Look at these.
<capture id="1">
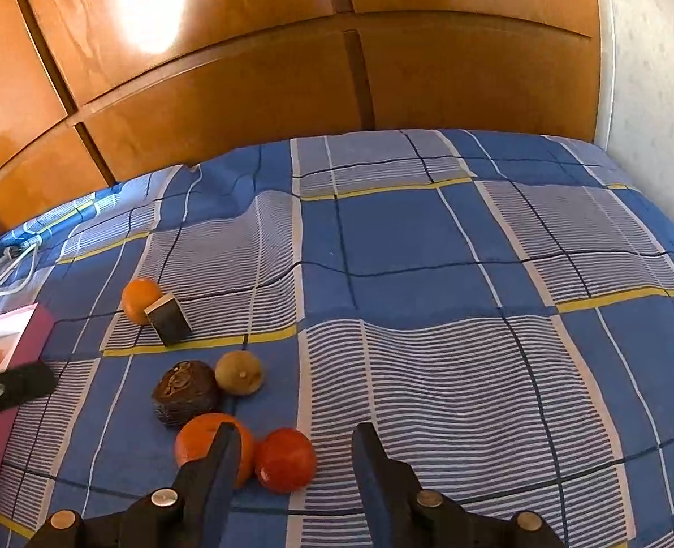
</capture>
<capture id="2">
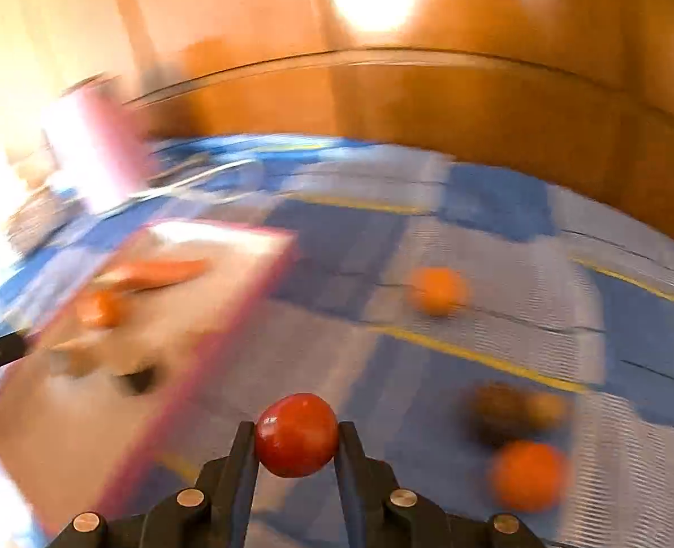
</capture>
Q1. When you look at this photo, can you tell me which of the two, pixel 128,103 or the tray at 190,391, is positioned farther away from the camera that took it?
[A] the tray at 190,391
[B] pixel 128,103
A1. [B]

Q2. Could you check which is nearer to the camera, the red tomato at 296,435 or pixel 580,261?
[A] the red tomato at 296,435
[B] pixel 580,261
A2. [A]

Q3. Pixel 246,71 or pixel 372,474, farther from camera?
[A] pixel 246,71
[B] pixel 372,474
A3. [A]

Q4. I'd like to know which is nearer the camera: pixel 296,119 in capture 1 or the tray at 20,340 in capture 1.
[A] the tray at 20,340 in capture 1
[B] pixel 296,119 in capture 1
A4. [A]

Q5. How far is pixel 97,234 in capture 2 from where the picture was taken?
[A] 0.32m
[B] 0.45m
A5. [B]

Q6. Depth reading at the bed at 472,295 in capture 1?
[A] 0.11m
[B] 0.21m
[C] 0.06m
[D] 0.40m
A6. [B]

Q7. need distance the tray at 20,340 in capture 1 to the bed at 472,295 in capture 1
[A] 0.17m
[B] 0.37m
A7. [B]

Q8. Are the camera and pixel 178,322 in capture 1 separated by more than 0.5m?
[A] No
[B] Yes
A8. [A]

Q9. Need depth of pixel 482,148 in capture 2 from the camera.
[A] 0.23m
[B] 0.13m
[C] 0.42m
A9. [C]

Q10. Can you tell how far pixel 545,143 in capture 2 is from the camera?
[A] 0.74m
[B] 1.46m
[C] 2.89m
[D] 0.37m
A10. [D]

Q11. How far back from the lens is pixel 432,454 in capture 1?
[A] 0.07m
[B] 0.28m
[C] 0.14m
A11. [C]

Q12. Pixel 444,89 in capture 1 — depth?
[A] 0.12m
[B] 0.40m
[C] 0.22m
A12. [B]

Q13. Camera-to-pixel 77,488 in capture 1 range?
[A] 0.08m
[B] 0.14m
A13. [B]

